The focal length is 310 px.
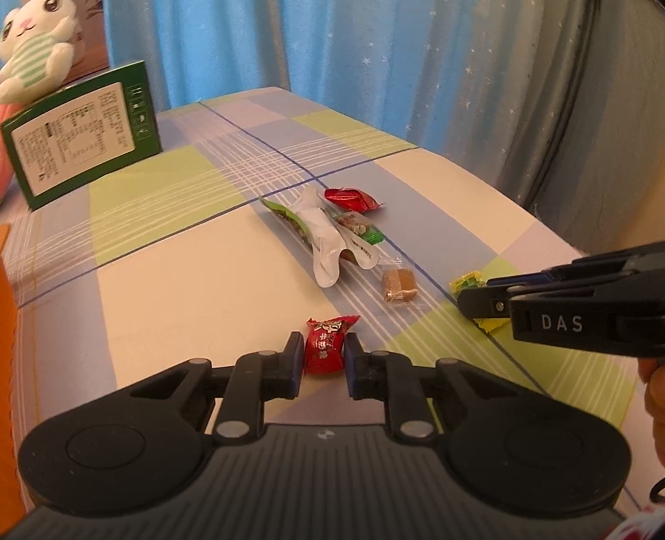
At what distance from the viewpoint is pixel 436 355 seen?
180mm

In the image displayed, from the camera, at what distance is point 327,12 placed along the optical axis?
55.4cm

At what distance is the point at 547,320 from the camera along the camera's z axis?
10.5 cm

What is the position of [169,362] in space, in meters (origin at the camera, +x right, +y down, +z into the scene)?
(-0.097, 0.056, 0.164)

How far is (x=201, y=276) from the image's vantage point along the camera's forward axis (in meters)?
0.212

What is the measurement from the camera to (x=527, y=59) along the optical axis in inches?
25.38

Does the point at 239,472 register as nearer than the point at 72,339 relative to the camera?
Yes

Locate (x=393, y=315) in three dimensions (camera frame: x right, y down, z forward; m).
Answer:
(0.039, 0.029, 0.200)

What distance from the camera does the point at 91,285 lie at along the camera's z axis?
0.196 meters

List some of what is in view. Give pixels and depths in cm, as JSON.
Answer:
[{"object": "red candy", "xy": [326, 352], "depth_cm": 15.2}, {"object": "green-ended candy", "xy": [361, 227], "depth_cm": 23.7}, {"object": "red packet", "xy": [351, 199], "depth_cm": 26.0}, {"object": "yellow candy", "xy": [466, 284], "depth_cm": 20.2}, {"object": "brown candy", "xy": [399, 285], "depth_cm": 20.1}, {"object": "checked tablecloth", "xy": [174, 291], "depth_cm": 20.0}]

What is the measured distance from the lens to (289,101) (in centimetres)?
49.9

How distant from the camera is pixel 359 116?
0.745 m

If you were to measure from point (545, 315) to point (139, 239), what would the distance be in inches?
11.22

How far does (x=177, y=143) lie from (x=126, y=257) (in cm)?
22.3

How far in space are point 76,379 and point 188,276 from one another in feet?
0.369

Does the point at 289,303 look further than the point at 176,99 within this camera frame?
No

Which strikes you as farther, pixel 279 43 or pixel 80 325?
pixel 279 43

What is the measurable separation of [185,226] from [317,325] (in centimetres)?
16.0
